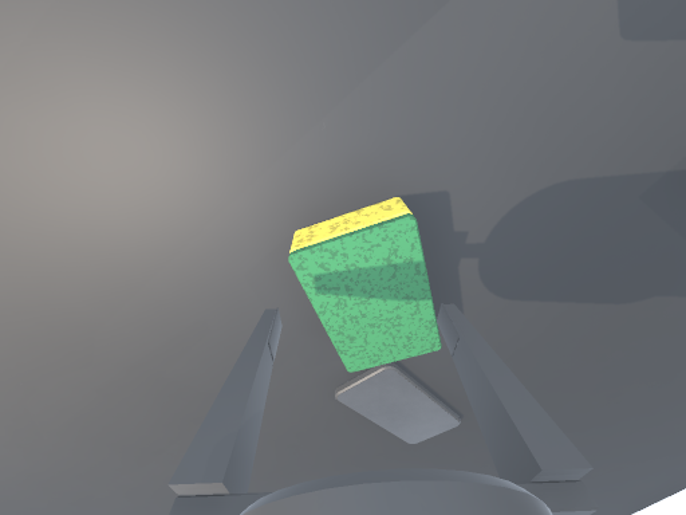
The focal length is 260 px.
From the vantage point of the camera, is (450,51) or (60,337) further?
(60,337)

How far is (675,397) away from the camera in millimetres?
305

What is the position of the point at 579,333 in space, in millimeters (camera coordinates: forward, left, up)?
(235, -216, -69)

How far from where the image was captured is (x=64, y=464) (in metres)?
0.31

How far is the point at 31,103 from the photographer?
0.12m

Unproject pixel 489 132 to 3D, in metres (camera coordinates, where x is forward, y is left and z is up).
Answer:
(0.143, -0.081, 0.069)

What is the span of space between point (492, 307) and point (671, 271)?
0.14 meters

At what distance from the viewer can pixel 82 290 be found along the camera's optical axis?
0.598 feet

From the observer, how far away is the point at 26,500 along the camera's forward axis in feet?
1.17

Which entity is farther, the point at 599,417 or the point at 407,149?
the point at 599,417

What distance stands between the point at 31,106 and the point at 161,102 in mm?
62

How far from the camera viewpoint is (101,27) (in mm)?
112

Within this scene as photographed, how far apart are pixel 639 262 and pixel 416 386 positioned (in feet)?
0.67

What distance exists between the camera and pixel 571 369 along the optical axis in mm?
264

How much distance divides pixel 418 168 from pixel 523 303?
0.15 metres

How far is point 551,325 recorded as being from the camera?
228 mm

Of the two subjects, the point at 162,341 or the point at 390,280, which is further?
the point at 162,341
